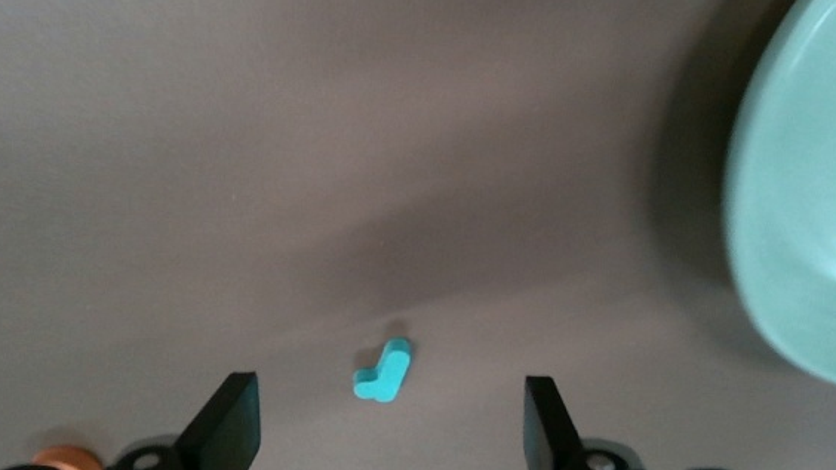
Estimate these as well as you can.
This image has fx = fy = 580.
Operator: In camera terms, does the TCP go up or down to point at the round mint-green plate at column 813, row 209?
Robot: up
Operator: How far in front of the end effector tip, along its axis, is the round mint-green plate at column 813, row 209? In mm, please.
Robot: 41 mm
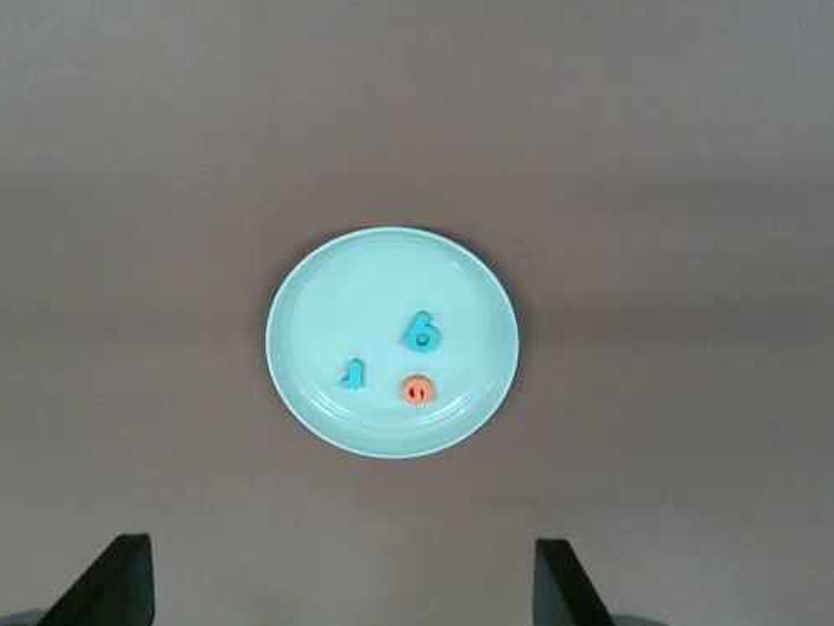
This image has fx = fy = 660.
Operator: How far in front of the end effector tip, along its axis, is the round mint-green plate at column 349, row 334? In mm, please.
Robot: 370 mm
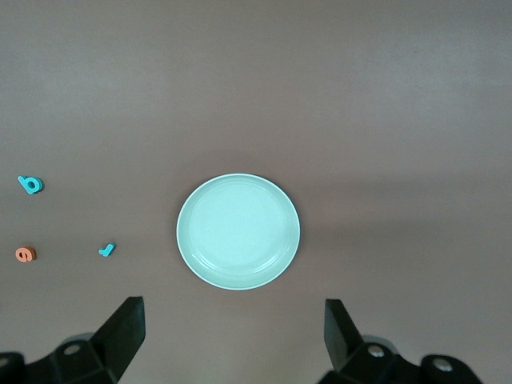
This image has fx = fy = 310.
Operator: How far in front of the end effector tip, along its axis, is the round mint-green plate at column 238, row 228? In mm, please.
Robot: 350 mm
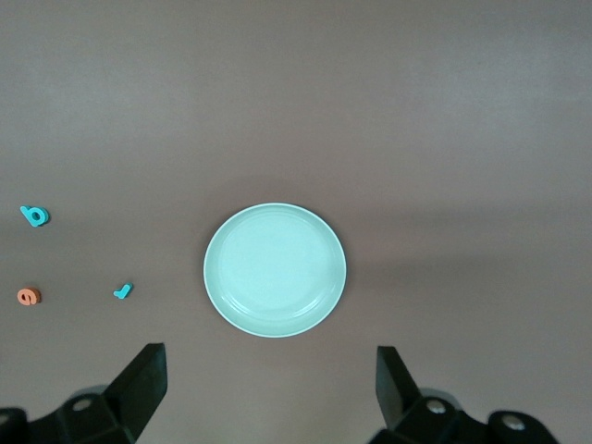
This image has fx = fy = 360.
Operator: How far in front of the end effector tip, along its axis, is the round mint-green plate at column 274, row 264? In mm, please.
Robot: 350 mm
